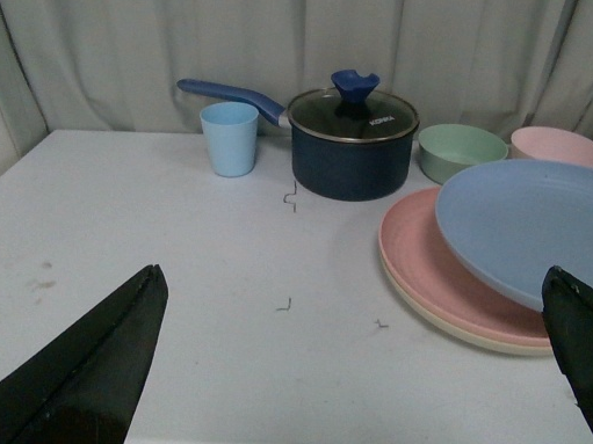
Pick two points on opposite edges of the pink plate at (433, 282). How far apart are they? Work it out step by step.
Actual size ≈ 18.3 cm
Edge pixels: (391, 206), (509, 352)
Size in the image = √((509 - 391)² + (352 - 206)²) = 188 px
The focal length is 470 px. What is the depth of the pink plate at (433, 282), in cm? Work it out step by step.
Distance = focal length × actual size / size in the image = 470 × 18.3 / 188 = 45.8 cm
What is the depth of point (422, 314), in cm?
39.9
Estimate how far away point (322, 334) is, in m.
0.40
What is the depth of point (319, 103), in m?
0.61
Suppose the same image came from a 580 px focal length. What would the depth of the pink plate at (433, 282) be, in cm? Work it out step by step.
Distance = focal length × actual size / size in the image = 580 × 18.3 / 188 = 56.5 cm
